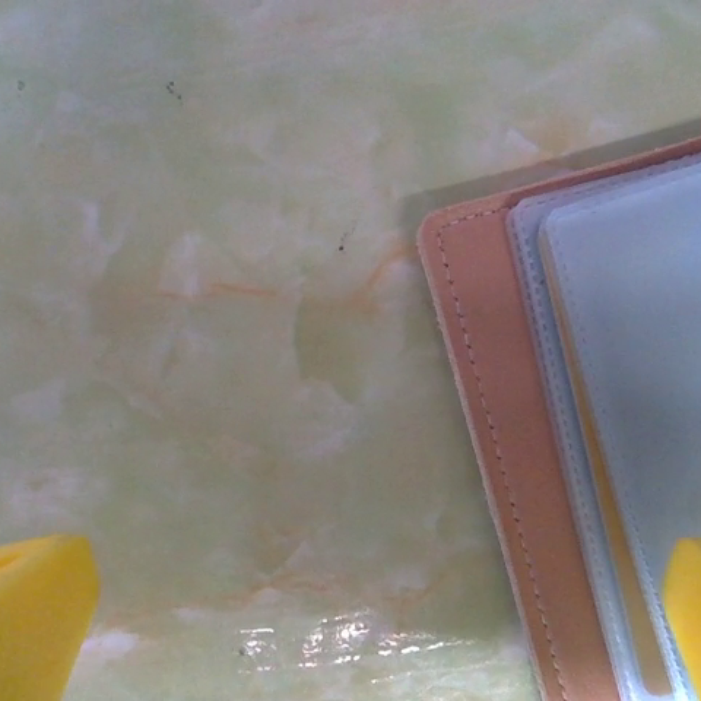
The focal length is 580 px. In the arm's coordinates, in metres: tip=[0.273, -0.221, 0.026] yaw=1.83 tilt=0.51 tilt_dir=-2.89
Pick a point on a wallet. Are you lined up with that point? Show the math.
Wallet: pixel (640, 322)
Spot straight below the gripper: (379, 507)
Offset right in the image ≈ 0.044 m
Offset up in the image ≈ 0.035 m
Image right, in the arm's axes = (cos(yaw), sin(yaw)) = (cos(1.83), sin(1.83)) = (-0.256, 0.967)
Image up, in the arm's axes = (-sin(yaw), cos(yaw)) = (-0.967, -0.256)
Move = offset right × image right + offset up × image up = 0.044 × (-0.256, 0.967) + 0.035 × (-0.967, -0.256) = (-0.045, 0.034) m
New position = tip + move = (0.273, -0.221) + (-0.045, 0.034) = (0.228, -0.187) m
Length of the move = √((-0.045)² + 0.034²) = 0.056 m
Lined up (within 0.02 m)? 0.056 ≥ 0.02, so no
